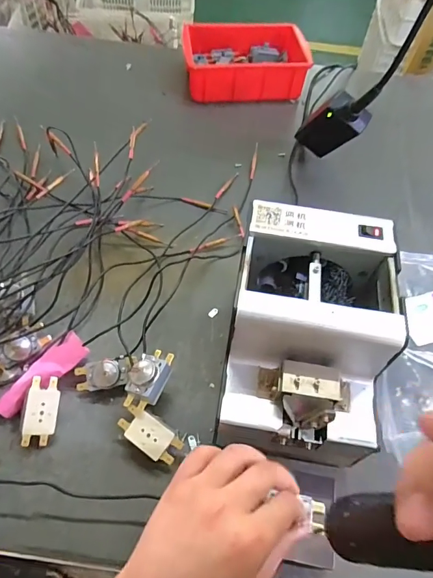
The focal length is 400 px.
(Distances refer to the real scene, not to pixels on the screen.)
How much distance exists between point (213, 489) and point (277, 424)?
0.075 meters

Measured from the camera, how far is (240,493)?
0.866 ft

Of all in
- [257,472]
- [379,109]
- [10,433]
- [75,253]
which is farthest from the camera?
[379,109]

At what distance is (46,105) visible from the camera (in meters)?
0.854

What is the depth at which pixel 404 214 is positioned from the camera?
1.836 feet

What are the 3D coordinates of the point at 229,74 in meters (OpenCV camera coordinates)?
(0.020, -0.337, 0.634)

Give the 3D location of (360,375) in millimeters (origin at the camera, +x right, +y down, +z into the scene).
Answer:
(121, 73, 340)

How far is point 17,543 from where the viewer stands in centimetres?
32.8

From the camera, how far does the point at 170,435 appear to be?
0.356 m

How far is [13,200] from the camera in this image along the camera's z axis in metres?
0.536

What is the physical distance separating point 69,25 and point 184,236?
170.1 cm

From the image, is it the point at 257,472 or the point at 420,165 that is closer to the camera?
the point at 257,472

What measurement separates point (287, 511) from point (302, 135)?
1.573 ft

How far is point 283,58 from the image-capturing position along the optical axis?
0.717 metres

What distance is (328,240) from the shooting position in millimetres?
338

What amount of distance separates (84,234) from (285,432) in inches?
12.12

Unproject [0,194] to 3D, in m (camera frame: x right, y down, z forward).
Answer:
(-0.282, -0.124, 0.528)

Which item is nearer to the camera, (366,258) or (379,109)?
(366,258)

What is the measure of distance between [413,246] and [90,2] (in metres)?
2.082

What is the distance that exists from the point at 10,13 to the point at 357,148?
1.804m

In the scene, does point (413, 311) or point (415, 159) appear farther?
point (415, 159)

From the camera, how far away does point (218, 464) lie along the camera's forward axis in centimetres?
28.2

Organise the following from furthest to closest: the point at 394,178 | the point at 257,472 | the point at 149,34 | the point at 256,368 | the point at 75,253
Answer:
the point at 149,34 > the point at 394,178 > the point at 75,253 > the point at 256,368 > the point at 257,472
